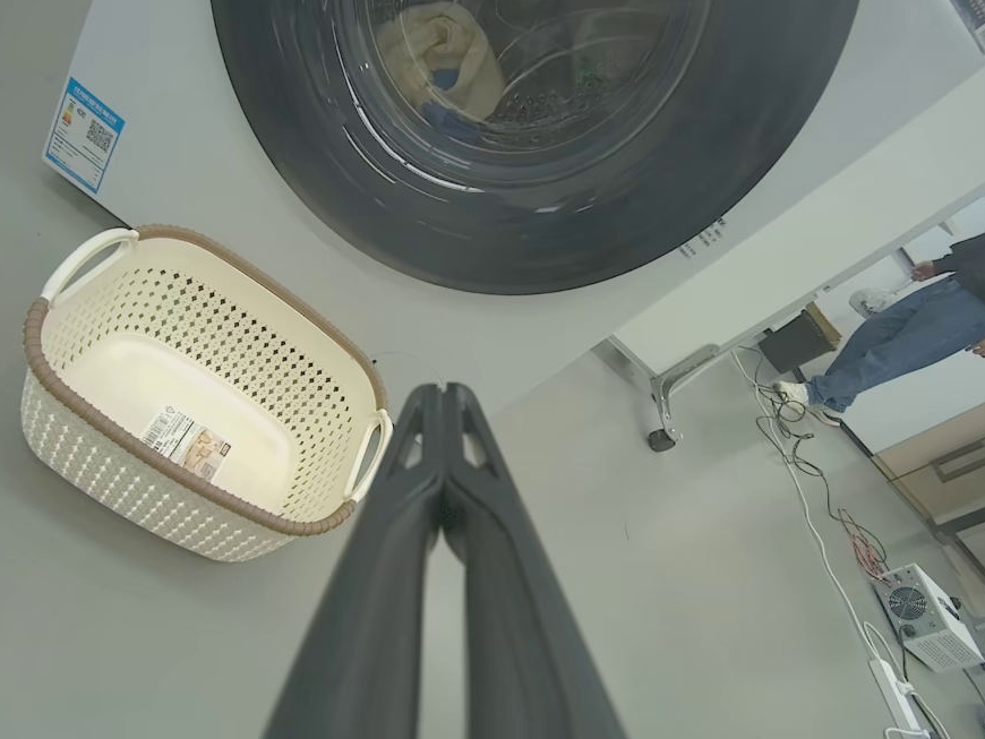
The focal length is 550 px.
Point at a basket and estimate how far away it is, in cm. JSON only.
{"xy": [205, 414], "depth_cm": 55.2}
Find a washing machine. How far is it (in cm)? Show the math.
Position in the image: (456, 131)
Opposite edges: (52, 166), (842, 166)
Apparent size = 842 − 52 = 790 px
Actual size ≈ 75.9 cm
Depth = focal length × actual size / apparent size = 550 × 75.9 / 790 = 52.8 cm
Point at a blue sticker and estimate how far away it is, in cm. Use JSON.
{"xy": [90, 126], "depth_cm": 54.8}
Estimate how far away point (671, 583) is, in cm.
97.8
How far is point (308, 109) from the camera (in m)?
0.476
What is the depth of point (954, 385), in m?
3.272
